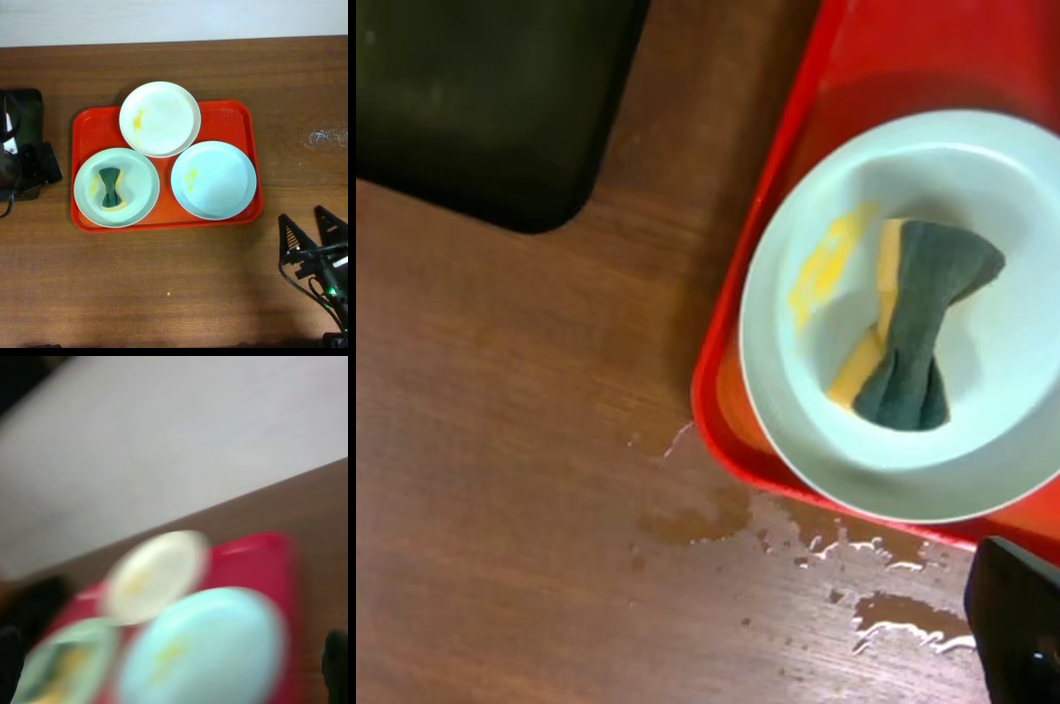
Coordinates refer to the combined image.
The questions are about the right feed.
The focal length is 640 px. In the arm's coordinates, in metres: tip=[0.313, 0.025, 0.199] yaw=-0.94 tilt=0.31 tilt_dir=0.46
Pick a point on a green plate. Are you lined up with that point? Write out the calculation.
Green plate: pixel (1041, 369)
Spot straight below the gripper: (633, 360)
Error right in the image ~ 0.201 m
Error up in the image ~ -0.006 m
Image right, in the arm's axes = (cos(yaw), sin(yaw)) = (cos(-0.94), sin(-0.94)) = (0.590, -0.808)
Image up, in the arm's axes = (-sin(yaw), cos(yaw)) = (0.808, 0.590)
Move = error right * image right + error up * image up = 0.201 * (0.590, -0.808) + (-0.006) * (0.808, 0.590) = (0.114, -0.166) m
Target = tip + move = (0.313, 0.025) + (0.114, -0.166) = (0.427, -0.141) m
Length of the move = sqrt(0.114**2 + (-0.166)**2) = 0.201 m
Lined up (within 0.02 m)? 0.201 >= 0.02, so no
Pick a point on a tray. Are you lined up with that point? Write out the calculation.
Tray: pixel (724, 404)
Spot straight below the gripper: (633, 360)
Error right in the image ~ 0.043 m
Error up in the image ~ -0.022 m
Image right, in the arm's axes = (cos(yaw), sin(yaw)) = (cos(-0.94), sin(-0.94)) = (0.590, -0.808)
Image up, in the arm's axes = (-sin(yaw), cos(yaw)) = (0.808, 0.590)
Move = error right * image right + error up * image up = 0.043 * (0.590, -0.808) + (-0.022) * (0.808, 0.590) = (0.008, -0.048) m
Target = tip + move = (0.313, 0.025) + (0.008, -0.048) = (0.321, -0.023) m
Length of the move = sqrt(0.008**2 + (-0.048)**2) = 0.049 m
Lined up (within 0.02 m)? 0.049 >= 0.02, so no
